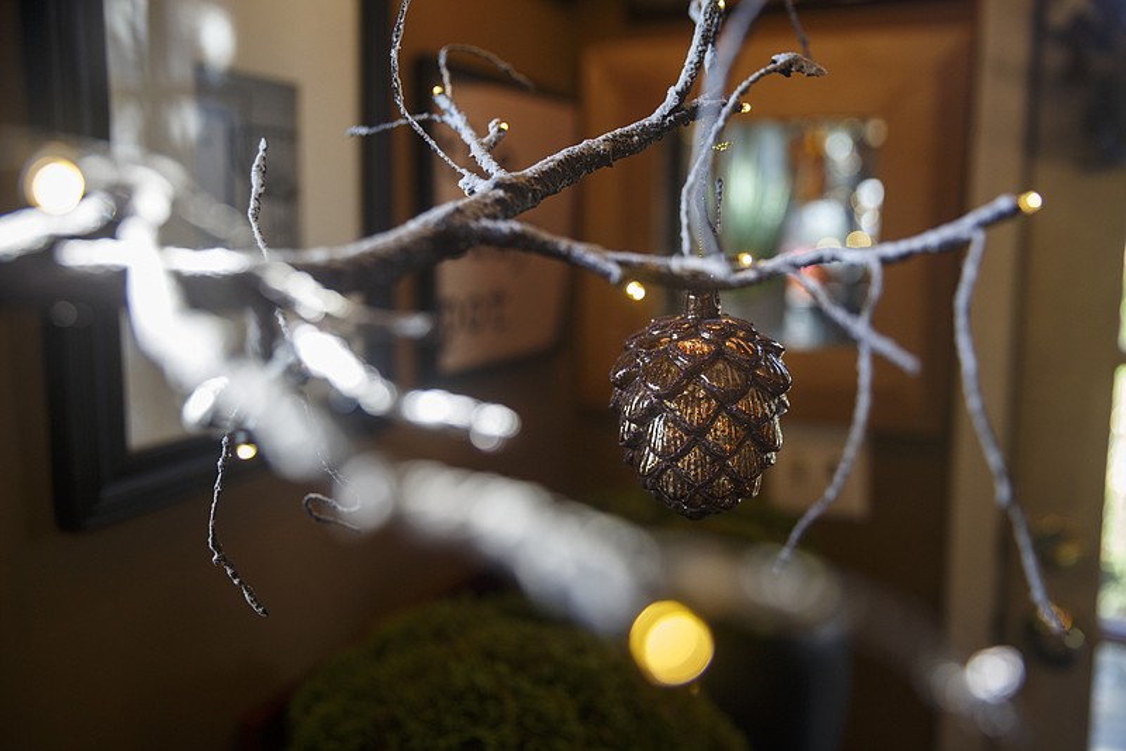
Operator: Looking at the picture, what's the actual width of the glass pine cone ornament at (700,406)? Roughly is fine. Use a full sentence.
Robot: The physical width of the glass pine cone ornament at (700,406) comes out to 3 inches.
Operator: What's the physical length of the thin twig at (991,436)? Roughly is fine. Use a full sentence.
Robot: The true length of the thin twig at (991,436), not its pixel size, is 7 inches.
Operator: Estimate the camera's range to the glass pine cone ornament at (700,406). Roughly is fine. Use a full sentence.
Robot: From the lens, the glass pine cone ornament at (700,406) is about 19 inches away.
